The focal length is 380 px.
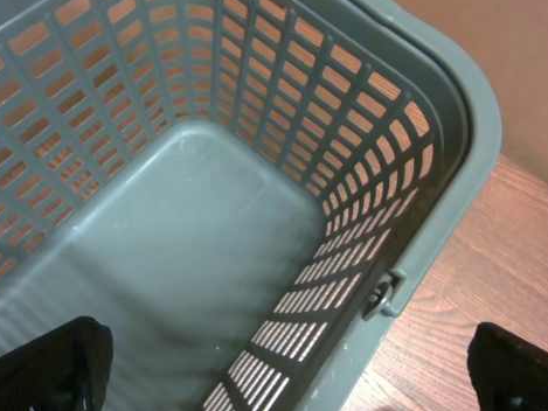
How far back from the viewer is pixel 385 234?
0.245m

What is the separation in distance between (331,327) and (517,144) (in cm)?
50.6

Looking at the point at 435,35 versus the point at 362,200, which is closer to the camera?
the point at 435,35

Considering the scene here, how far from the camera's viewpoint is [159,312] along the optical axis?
0.408m

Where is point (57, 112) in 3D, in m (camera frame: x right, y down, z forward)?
(-0.172, -0.074, 0.305)

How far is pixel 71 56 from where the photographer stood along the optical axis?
0.282 meters

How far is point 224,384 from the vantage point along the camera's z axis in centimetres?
34.9

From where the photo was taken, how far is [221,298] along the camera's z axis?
1.375 ft

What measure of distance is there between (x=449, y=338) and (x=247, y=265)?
0.873 ft

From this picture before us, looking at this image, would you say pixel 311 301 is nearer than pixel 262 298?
Yes

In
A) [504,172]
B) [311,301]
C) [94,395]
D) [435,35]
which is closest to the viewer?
[94,395]

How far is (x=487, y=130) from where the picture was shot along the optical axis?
0.218 meters

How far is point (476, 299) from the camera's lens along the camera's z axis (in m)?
0.481

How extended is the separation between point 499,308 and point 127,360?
452 mm

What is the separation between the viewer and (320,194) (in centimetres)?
44.1

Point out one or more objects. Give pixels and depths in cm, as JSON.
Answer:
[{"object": "grey basket", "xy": [424, 133], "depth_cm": 26.7}]

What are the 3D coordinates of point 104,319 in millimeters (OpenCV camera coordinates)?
(-176, 118, 398)

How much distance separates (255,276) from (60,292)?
0.203m
